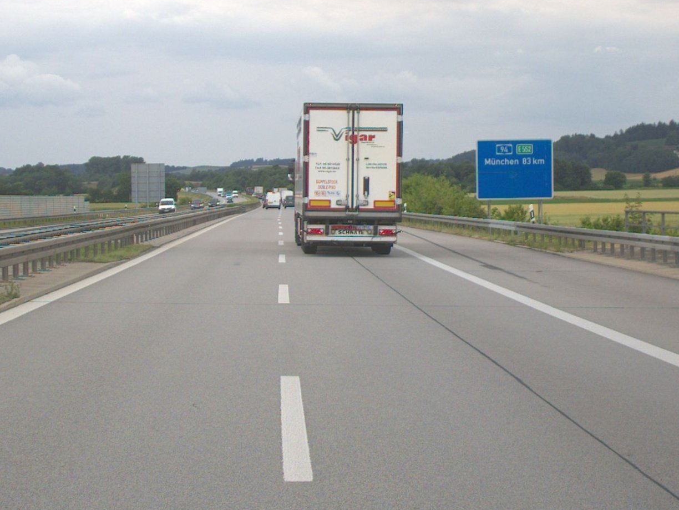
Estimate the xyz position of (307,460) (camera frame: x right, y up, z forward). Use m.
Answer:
(-0.19, -1.20, 11.21)

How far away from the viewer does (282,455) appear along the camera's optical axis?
11.4m

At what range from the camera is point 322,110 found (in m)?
48.4

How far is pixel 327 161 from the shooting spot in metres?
48.4

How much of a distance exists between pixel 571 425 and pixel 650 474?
96.5 inches

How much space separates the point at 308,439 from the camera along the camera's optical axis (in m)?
12.2

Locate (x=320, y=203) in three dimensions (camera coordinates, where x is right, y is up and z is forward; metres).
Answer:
(-0.49, 1.31, 48.51)

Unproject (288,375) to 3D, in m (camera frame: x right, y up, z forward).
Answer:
(-0.45, -1.05, 16.62)

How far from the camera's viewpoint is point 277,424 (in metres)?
13.0

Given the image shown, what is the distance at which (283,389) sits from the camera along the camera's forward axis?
1544cm

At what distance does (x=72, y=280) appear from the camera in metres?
33.3

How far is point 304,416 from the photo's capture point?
1347 centimetres

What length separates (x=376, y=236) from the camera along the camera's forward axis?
161ft
